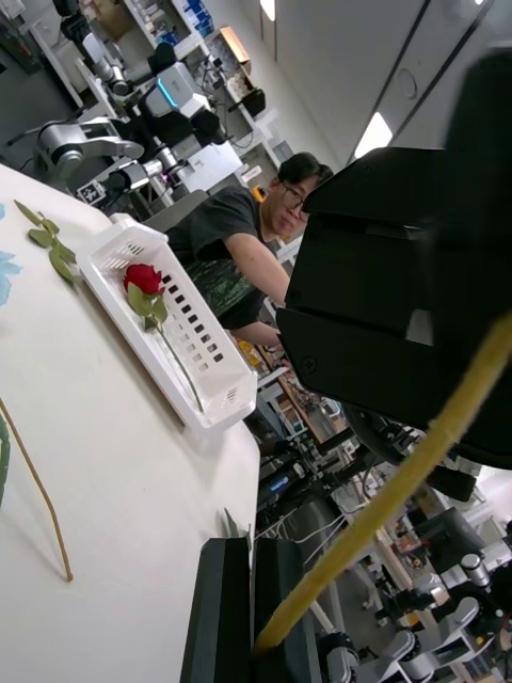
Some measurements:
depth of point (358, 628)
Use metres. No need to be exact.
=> I'd say 3.44 m.
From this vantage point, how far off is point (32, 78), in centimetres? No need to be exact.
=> Estimated at 446 cm.
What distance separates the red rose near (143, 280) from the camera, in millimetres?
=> Depth: 782 mm.
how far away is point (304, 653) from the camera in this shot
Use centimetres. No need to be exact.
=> It's roughly 8 cm from the lens.
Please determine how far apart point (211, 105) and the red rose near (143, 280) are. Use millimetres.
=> About 1718 mm, straight-line.
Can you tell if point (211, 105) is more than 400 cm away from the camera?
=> no
